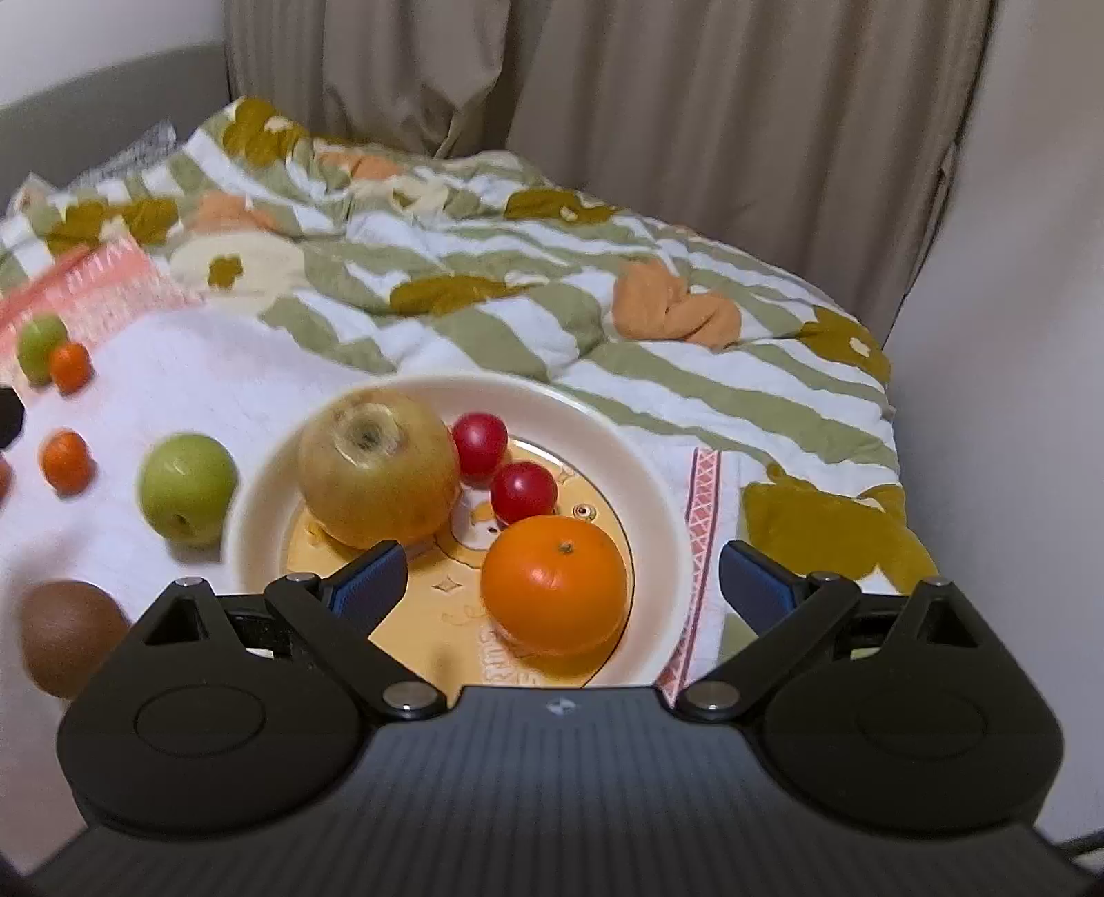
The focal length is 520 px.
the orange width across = 5.8 cm
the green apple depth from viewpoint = 18.0 cm
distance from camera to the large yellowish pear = 18.9 cm
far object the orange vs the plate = the plate
